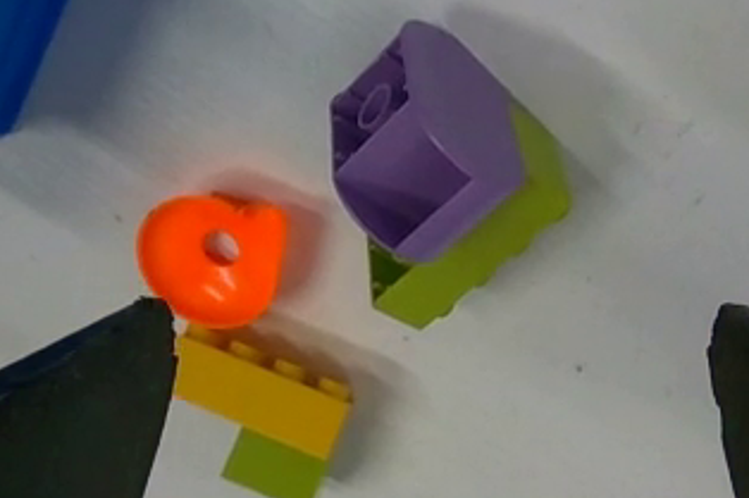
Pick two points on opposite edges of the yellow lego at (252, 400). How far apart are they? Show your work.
Real size ≈ 2.3 cm
Edges: (243, 425), (271, 357)
Size in the image = sqrt((271 - 243)^2 + (425 - 357)^2) = 74 px
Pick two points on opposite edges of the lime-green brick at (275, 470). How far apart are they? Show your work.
Real size ≈ 3.1 cm
Edges: (233, 453), (319, 489)
Size in the image = sqrt((319 - 233)^2 + (489 - 453)^2) = 93 px
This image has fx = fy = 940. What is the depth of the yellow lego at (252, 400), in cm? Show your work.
Depth = focal length * real size / size in the image = 940 * 2.3 / 74 = 29.2 cm
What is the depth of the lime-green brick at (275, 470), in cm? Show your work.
Depth = focal length * real size / size in the image = 940 * 3.1 / 93 = 31.3 cm
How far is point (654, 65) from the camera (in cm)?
26.1
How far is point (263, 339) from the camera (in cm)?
32.8
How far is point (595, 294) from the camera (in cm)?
29.5
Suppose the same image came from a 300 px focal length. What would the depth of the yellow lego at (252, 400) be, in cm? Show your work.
Depth = focal length * real size / size in the image = 300 * 2.3 / 74 = 9.3 cm
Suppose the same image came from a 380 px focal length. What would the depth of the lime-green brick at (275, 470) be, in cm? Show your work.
Depth = focal length * real size / size in the image = 380 * 3.1 / 93 = 12.7 cm
